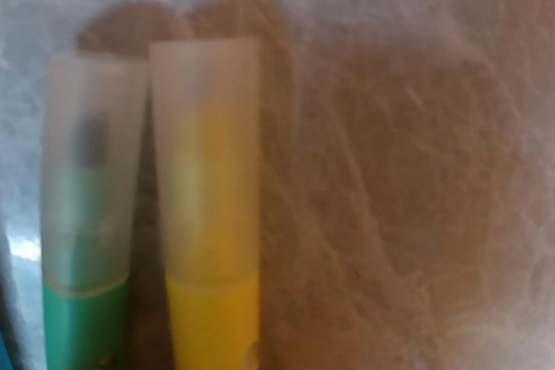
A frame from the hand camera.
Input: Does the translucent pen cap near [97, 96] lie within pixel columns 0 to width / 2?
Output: yes
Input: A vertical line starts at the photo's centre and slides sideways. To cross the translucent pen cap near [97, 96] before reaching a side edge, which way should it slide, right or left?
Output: left
